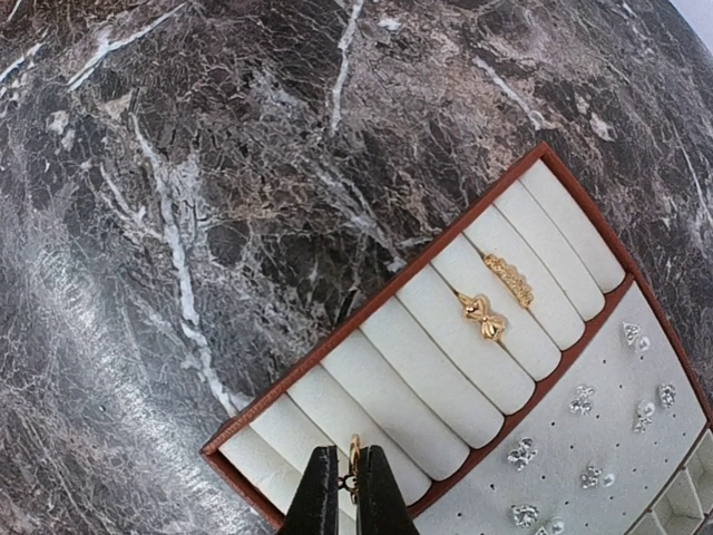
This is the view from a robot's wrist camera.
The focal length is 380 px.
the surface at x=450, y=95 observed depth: 5.6 inches.
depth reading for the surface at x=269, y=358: 5.2 inches.
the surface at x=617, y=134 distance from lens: 5.7 inches.
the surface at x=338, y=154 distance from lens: 5.4 inches.
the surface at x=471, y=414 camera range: 4.3 inches.
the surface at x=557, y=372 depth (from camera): 4.4 inches.
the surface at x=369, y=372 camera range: 4.3 inches.
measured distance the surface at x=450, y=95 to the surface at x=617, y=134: 3.5 inches.
